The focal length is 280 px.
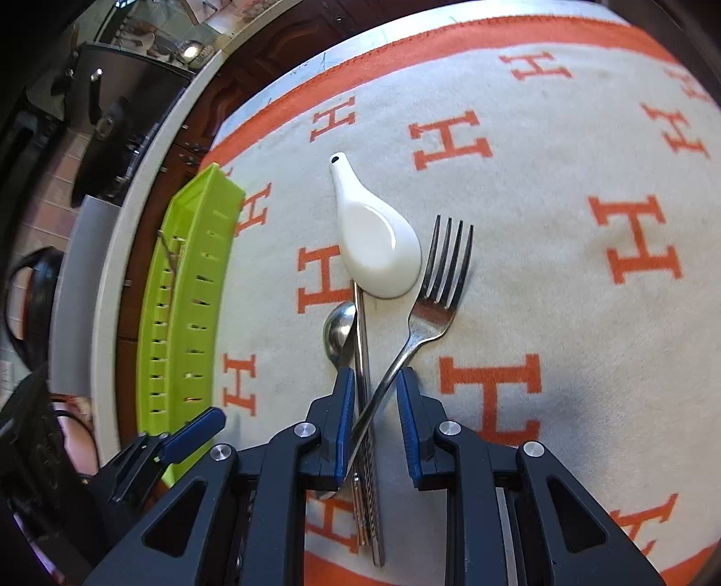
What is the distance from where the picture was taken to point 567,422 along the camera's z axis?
8.9cm

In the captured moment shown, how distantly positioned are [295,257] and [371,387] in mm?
101

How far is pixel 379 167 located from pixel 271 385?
159 millimetres

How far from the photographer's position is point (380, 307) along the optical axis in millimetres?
143

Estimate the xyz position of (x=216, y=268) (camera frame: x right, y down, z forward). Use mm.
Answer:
(-138, -36, 216)

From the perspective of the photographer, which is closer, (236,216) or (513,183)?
(513,183)

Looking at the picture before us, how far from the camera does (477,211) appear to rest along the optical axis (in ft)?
0.414

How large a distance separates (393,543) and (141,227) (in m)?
0.565

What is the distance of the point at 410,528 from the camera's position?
0.110 m

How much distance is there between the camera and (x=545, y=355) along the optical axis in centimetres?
10.0

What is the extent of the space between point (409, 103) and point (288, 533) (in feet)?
0.769

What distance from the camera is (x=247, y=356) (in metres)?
0.189

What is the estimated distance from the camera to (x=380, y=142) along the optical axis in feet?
0.543

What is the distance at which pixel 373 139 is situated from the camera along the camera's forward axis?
0.555ft

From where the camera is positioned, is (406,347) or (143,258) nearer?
(406,347)

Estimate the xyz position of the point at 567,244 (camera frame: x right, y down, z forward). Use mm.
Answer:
(89, -29, 101)
